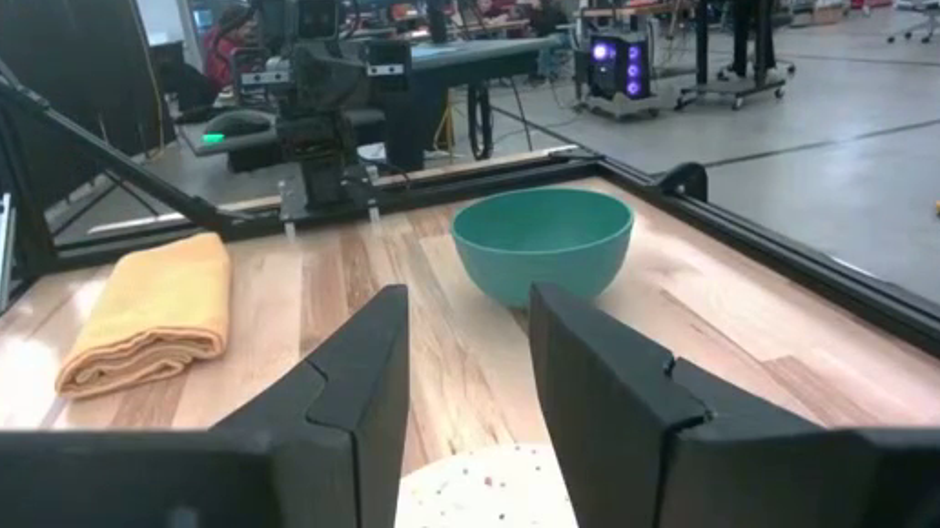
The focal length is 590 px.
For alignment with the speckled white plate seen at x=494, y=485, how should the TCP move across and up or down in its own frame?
3.3 cm right, 19.8 cm down
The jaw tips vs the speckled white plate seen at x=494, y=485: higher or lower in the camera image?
higher
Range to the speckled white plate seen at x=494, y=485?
31.8 cm
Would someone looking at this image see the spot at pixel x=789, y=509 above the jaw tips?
no
